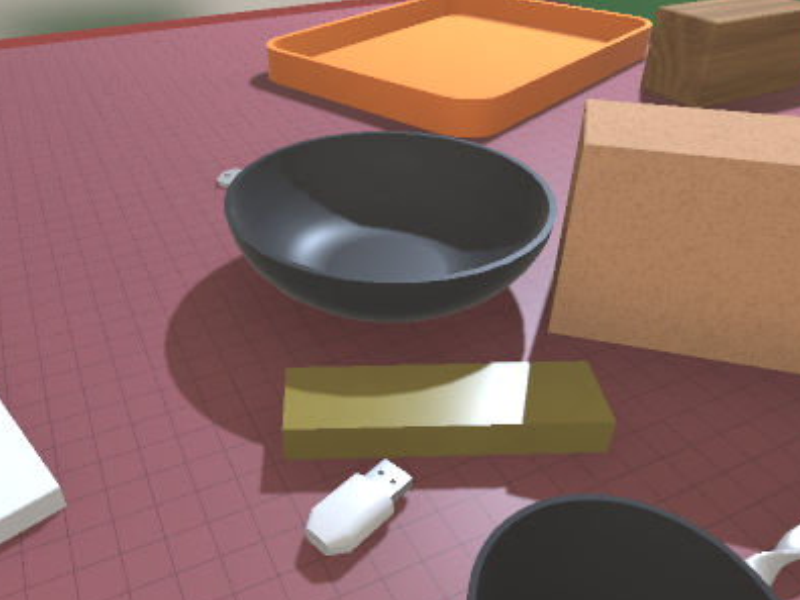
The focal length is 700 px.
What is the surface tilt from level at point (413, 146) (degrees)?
76
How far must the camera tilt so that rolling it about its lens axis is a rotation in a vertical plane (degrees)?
35
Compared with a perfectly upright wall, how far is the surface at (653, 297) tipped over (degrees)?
0
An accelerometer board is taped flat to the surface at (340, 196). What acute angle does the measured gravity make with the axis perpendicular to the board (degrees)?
43
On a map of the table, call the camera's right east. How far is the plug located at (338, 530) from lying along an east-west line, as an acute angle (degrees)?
49
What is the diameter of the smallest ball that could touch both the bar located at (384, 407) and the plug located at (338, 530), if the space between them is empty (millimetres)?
7
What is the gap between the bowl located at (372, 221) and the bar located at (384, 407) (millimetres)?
20
